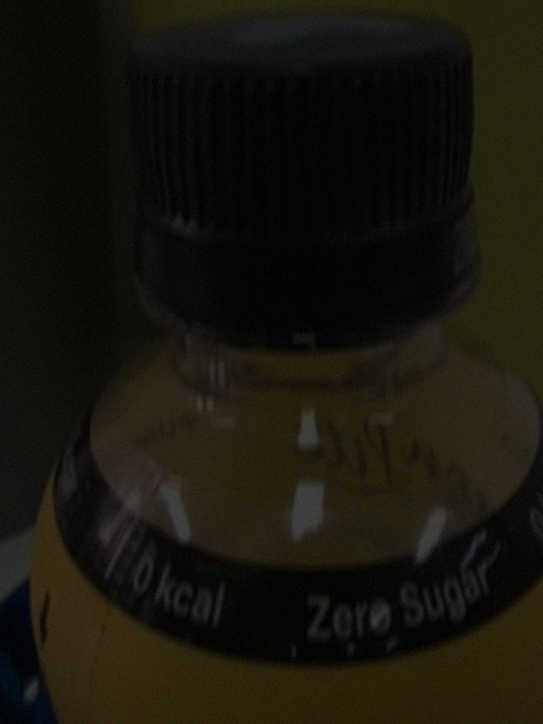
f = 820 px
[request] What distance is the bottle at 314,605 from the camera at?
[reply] 8.3cm
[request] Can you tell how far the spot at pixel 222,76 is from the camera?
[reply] 7.3cm
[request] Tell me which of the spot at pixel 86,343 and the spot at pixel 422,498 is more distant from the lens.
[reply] the spot at pixel 86,343
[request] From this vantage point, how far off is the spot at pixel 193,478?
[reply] 9.0cm
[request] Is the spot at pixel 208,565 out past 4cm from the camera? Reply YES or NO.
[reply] YES
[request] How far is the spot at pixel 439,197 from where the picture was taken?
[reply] 8.1cm
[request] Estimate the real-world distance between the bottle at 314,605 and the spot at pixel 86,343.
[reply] 25.2cm
